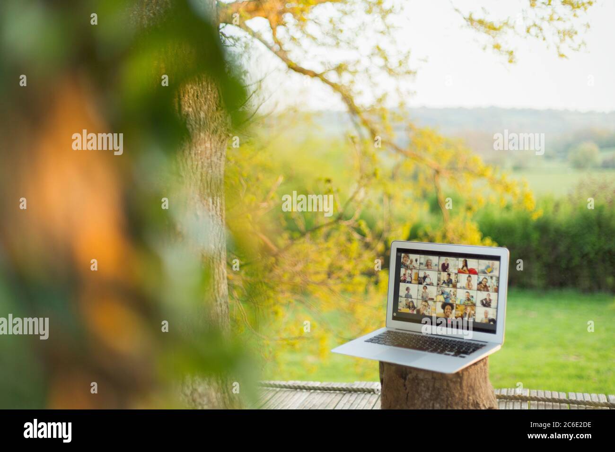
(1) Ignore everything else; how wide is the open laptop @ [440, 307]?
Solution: 0.34 m.
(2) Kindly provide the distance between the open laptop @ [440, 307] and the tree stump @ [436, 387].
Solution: 0.19 m.
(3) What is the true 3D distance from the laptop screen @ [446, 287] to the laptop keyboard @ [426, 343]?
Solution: 0.14 m.
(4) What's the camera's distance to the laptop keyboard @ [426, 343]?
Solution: 2.01 m.
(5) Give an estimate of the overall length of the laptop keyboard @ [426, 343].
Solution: 0.27 m.
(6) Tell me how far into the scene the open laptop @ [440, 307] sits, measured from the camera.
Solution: 2.06 m.
